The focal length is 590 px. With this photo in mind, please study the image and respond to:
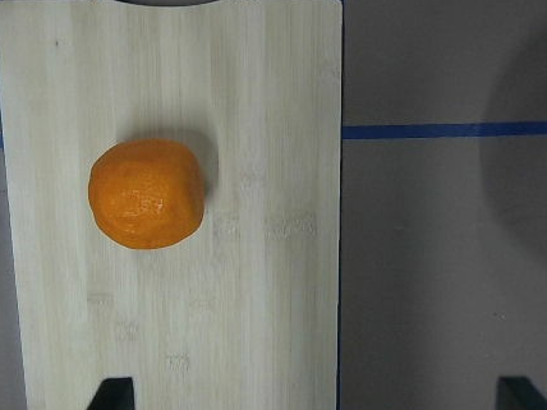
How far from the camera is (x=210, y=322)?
45.2 centimetres

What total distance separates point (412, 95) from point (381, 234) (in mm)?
106

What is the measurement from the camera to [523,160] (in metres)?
0.438

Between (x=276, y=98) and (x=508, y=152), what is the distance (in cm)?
17.6

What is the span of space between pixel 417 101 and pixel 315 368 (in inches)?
8.57

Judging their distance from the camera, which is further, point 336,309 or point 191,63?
point 336,309

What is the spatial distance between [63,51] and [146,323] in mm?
207

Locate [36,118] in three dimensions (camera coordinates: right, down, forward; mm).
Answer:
(-167, -61, 412)

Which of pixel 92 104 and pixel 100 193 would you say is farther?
pixel 92 104

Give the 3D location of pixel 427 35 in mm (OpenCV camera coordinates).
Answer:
(109, -120, 414)

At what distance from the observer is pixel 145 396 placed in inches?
18.32

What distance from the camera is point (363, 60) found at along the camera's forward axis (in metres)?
0.417

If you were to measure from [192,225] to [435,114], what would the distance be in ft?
0.632

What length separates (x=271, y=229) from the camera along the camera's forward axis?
1.433ft

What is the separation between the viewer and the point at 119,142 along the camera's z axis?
41.7 cm

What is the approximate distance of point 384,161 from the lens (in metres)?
0.436

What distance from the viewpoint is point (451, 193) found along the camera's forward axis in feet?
1.454

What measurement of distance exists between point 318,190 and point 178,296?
132 mm

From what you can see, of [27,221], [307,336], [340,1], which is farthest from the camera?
[307,336]

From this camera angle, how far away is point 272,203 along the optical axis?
17.01 inches

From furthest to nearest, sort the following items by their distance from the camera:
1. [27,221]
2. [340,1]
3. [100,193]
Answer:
[27,221] → [340,1] → [100,193]

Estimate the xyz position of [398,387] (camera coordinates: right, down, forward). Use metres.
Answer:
(0.100, 0.146, 0.481)

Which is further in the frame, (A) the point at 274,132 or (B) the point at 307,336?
(B) the point at 307,336
